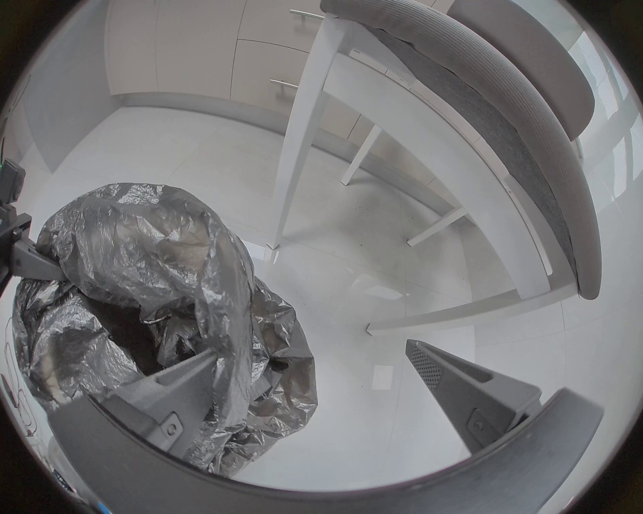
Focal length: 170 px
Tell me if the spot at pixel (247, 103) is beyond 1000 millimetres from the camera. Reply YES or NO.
NO
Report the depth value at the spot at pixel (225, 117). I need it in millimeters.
548 millimetres
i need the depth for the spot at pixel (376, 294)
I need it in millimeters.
475 millimetres
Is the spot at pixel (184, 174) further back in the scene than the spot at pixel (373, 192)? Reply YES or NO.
NO
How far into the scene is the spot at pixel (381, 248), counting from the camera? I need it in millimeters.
545 millimetres
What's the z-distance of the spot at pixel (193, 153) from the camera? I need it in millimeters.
436 millimetres
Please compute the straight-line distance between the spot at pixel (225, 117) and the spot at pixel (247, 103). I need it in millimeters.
167 millimetres
